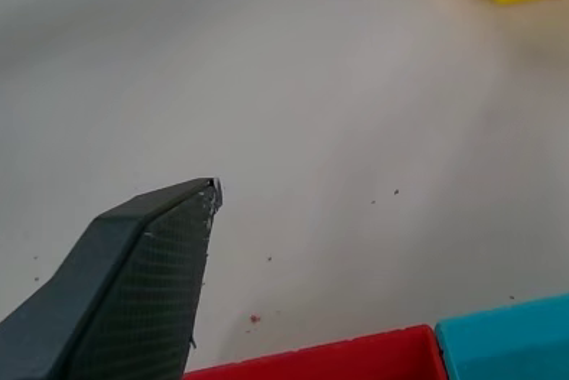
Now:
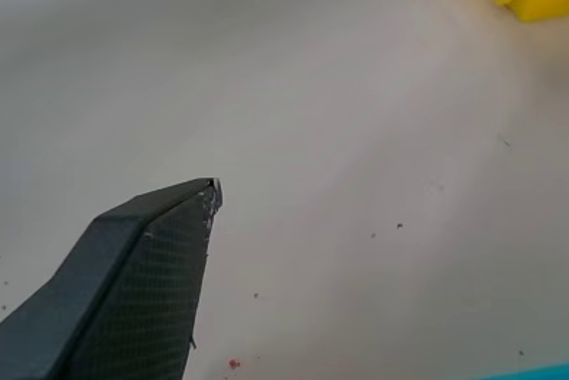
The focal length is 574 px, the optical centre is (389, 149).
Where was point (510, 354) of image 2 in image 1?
[502, 299]
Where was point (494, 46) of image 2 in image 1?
[473, 29]
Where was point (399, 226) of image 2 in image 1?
[395, 193]
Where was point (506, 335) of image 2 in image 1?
[498, 283]
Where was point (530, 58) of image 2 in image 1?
[507, 39]
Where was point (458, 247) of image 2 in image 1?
[451, 209]
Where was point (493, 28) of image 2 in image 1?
[471, 12]
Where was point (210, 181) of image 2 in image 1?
on the gripper
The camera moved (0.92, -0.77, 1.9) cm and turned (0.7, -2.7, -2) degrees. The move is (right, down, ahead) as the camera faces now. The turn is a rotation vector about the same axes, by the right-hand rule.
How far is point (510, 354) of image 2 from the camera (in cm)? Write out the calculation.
In image 1: (502, 299)
Lens distortion: small
Without the rotation = (502, 299) rotated by (-0.7, 2.7, 2) degrees = (525, 312)
Shift in y = 312 - 354 = -42 px
Pixels from centre = 312 - 149 = 163 px
Depth = (focal length × move down - pixels from centre × move ahead) / shift = (574 × (-0.77) - 163 × 1.9) / (-42) = (-441.98 - 309.7) / (-42) = -751.68 / (-42) = 17.9 cm
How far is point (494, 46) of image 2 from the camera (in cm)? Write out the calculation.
In image 1: (473, 29)
Lens distortion: small
Without the rotation = (473, 29) rotated by (-0.7, 2.7, 2) degrees = (505, 39)
Shift in x = 505 - 494 = 11 px
Pixels from centre = 505 - 389 = 116 px
Depth = (focal length × move right - pixels from centre × move ahead) / shift = (574 × 0.92 - 116 × 1.9) / 11 = (528.08 - 220.4) / 11 = 307.68 / 11 = 28.0 cm
